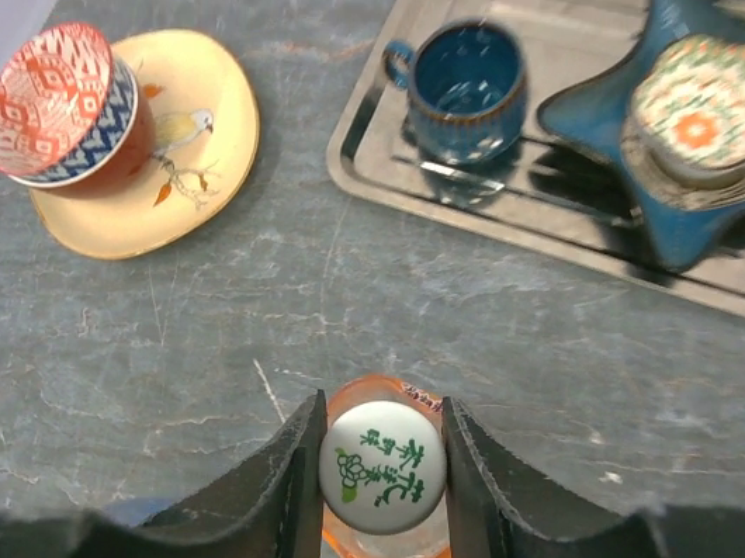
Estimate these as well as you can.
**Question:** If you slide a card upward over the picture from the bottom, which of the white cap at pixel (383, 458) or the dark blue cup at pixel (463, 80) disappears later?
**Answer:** the dark blue cup

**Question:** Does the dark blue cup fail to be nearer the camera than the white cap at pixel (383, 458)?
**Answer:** yes

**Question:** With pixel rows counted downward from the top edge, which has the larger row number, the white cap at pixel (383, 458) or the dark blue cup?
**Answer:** the white cap

